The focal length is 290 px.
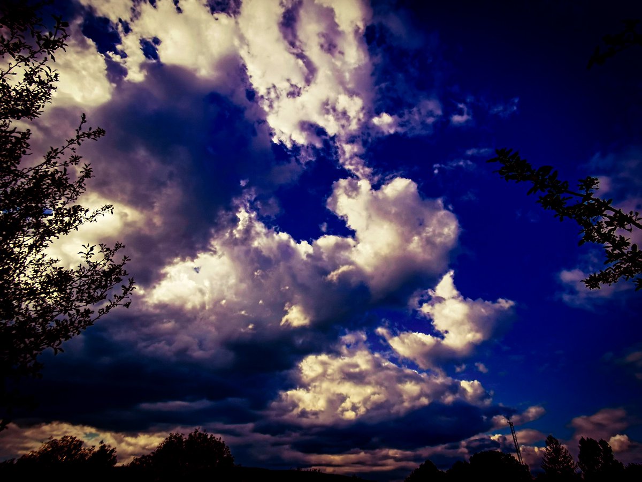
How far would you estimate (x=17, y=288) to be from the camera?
8750 mm

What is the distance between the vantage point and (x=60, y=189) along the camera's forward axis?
9.78m

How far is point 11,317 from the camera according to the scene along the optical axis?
824 centimetres

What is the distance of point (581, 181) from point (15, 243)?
14.5 metres

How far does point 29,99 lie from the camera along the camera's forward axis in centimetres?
891

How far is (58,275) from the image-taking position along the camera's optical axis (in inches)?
368

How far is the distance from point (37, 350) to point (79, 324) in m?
1.15

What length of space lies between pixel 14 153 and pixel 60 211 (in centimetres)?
198

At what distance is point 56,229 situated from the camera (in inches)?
380

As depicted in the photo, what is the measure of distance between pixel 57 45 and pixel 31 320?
25.5 ft

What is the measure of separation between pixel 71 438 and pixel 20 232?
8150 cm

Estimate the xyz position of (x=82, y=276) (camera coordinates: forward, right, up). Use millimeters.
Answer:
(9766, -8070, -1202)

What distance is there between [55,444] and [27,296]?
79.5 meters

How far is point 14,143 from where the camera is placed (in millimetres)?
8844

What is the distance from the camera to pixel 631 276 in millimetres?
5395

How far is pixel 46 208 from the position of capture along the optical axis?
9.50 metres

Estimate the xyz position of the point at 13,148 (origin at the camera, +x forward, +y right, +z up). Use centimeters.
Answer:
(883, -939, 283)

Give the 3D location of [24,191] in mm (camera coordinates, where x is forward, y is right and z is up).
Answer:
(8781, -8995, 1487)
